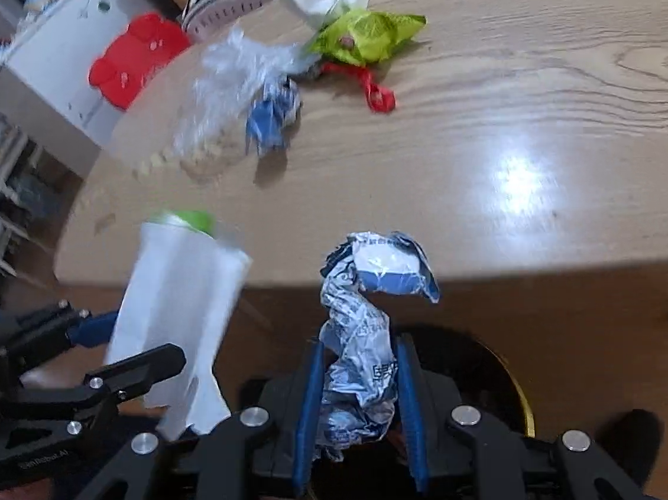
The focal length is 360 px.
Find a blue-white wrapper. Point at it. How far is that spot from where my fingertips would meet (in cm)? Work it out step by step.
Where the fingertips would meet: at (362, 360), depth ≈ 12.9 cm
Blue-white wrapper: at (359, 394), depth ≈ 10.5 cm
Forward = object depth - fingertip depth = 10.5 - 12.9 = -2.4 cm
Right of the fingertips ≈ -0.1 cm
Down from the fingertips ≈ 0.4 cm
Straight-line distance = √(forward² + right² + down²) = √((-2.4)² + (-0.1)² + 0.4²) = 2.4 cm
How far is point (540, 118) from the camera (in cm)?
19.1
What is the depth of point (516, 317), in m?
0.562
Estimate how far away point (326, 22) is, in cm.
27.9
